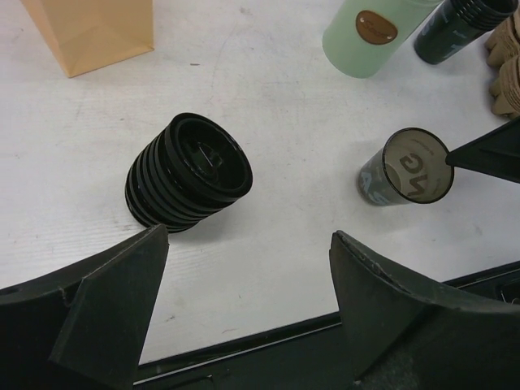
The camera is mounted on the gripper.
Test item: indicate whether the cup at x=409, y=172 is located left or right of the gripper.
right
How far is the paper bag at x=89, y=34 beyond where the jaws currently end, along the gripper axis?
26.8 cm
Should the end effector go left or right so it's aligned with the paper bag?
left
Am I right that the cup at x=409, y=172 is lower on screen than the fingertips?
no
